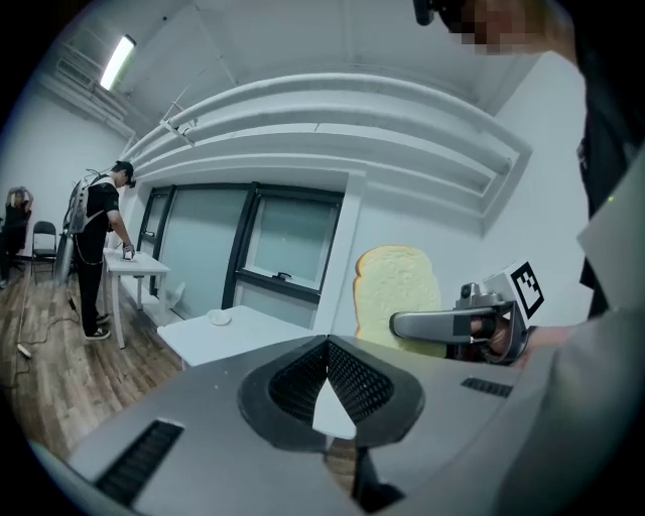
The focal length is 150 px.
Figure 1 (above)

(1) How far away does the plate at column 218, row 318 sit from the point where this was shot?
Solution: 669 mm
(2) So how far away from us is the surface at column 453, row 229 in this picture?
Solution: 827 mm
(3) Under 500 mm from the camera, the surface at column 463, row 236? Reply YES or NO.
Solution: NO
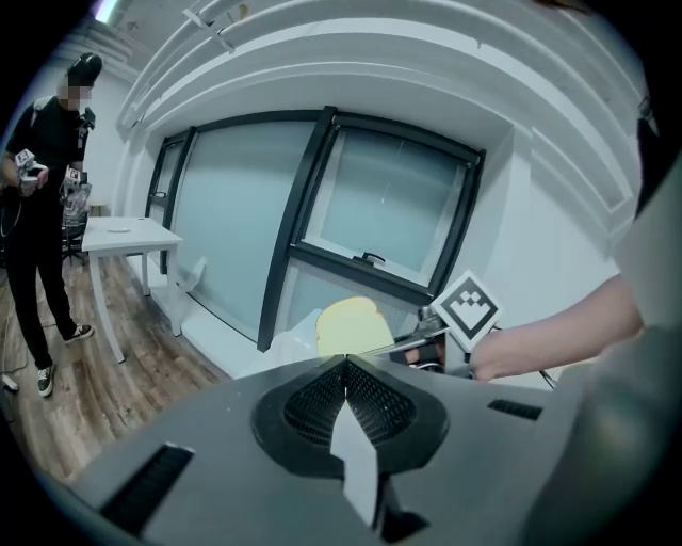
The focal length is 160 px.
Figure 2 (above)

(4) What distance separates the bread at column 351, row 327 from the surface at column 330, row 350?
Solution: 44 mm
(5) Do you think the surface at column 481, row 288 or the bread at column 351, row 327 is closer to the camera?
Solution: the surface at column 481, row 288
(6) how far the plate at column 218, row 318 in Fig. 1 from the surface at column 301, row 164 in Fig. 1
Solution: 1103 mm
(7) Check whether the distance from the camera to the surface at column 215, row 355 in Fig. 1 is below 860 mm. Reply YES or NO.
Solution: YES
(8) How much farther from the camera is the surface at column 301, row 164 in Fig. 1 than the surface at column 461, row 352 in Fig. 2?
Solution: 837 mm
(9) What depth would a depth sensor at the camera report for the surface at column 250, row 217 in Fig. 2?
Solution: 1008 mm
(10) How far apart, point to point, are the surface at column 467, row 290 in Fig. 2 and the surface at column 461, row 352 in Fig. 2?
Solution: 67 mm
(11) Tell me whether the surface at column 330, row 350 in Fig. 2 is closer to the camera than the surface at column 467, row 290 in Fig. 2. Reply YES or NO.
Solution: NO
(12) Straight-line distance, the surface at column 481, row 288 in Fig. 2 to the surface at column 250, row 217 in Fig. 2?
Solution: 1251 mm
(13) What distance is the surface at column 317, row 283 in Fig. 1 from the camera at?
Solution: 1250 mm
